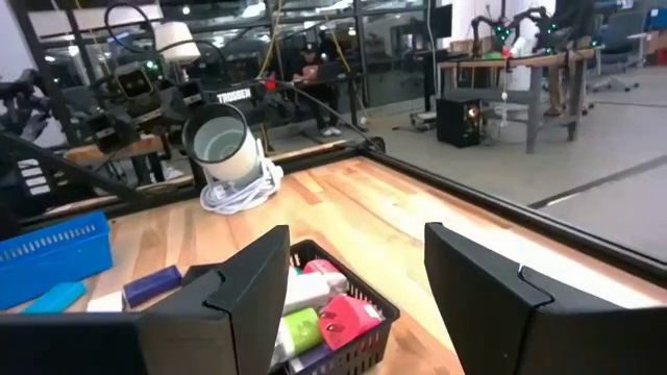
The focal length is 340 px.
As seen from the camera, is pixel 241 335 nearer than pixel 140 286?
Yes

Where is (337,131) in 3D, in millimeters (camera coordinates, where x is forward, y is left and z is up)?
(4186, -57, 688)

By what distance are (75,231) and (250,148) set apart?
0.30m

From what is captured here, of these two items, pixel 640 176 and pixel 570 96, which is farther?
pixel 570 96

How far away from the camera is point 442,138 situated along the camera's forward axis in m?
3.46

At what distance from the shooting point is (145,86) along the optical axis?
555 millimetres

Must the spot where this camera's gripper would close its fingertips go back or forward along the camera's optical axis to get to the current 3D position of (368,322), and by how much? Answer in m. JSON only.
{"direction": "forward", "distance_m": 0.143}

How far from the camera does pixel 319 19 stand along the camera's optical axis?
3.92 meters

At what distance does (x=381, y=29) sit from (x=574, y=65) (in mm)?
2087

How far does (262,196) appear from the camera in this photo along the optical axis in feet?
2.10

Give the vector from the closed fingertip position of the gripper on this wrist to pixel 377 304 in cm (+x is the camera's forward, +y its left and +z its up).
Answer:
(17.3, -2.7, -7.9)

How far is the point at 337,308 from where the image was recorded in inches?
10.26

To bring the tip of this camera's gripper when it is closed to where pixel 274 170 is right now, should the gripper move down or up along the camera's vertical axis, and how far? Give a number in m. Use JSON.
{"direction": "up", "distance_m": 0.052}

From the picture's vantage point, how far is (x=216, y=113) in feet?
1.97

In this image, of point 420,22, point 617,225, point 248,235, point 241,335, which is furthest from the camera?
point 420,22

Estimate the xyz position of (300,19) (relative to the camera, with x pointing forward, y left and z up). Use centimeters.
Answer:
(389.2, 36.7, 194.2)

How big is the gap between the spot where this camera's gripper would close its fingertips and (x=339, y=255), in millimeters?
340

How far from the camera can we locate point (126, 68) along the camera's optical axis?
543mm

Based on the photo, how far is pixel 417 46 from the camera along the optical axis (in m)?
4.18

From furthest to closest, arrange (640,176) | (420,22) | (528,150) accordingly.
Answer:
(420,22) > (528,150) > (640,176)

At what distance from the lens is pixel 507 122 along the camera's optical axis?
3170 mm

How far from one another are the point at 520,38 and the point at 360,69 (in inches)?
70.78

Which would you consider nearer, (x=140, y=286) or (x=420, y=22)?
(x=140, y=286)

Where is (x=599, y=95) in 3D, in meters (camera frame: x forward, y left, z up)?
(4.204, -3.355, 1.158)

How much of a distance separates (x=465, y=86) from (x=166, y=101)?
3.43 meters

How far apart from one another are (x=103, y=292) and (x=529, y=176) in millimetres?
2678

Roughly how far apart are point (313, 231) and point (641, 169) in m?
2.82
